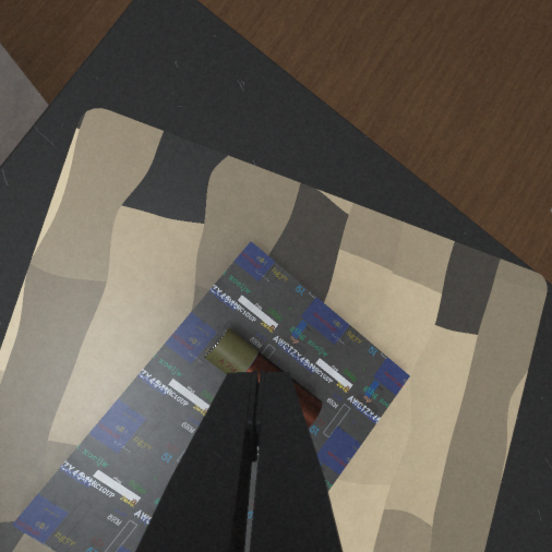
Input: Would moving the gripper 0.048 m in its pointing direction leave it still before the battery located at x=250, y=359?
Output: yes
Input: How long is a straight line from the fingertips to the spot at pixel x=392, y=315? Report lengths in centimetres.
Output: approx. 17.5 cm
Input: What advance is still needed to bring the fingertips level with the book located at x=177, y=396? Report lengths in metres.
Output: approx. 0.076 m
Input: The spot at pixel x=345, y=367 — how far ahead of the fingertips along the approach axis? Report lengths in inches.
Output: approx. 4.0 in
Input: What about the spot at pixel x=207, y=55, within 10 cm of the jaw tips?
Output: no
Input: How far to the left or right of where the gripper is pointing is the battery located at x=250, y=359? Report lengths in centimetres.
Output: left: 1.6 cm
